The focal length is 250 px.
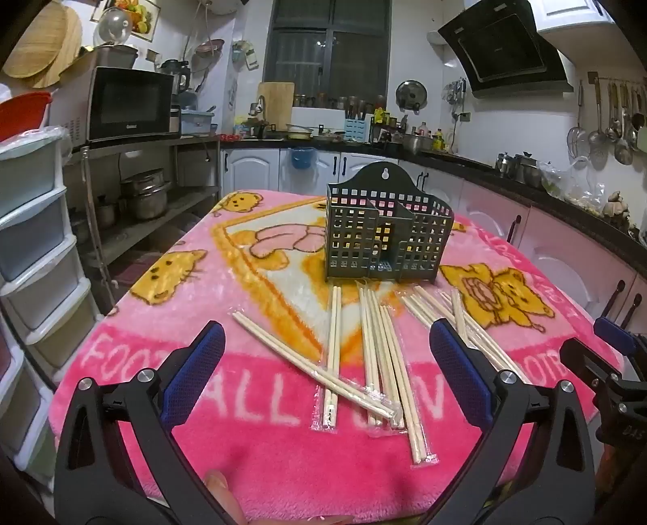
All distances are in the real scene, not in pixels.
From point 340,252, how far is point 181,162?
5.649ft

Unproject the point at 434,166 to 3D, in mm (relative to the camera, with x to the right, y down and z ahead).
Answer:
(555, -453, 1094)

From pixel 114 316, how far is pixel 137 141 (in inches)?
30.80

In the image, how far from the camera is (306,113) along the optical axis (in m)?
1.916

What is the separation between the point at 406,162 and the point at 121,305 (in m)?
1.622

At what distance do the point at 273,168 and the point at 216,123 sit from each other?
26.92 inches

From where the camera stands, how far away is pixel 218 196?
1.641 m

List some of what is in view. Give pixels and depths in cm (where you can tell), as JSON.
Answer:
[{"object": "microwave", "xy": [130, 105]}, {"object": "pink blanket-covered table", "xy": [194, 323], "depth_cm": 24.3}, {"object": "dark green perforated utensil holder", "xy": [384, 234], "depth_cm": 35.7}]

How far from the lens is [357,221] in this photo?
31.6cm

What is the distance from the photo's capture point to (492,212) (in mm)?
692

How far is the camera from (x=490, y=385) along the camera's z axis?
0.197 feet

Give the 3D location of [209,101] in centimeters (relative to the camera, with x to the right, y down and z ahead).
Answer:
(-90.7, -124.8, 155.5)

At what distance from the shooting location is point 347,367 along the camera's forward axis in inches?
8.39

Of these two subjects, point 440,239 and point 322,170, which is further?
point 322,170

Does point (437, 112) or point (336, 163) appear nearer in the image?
point (336, 163)

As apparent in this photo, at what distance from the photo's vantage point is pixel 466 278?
0.379 meters

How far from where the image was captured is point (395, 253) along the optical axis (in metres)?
0.342

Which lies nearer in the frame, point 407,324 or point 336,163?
point 407,324
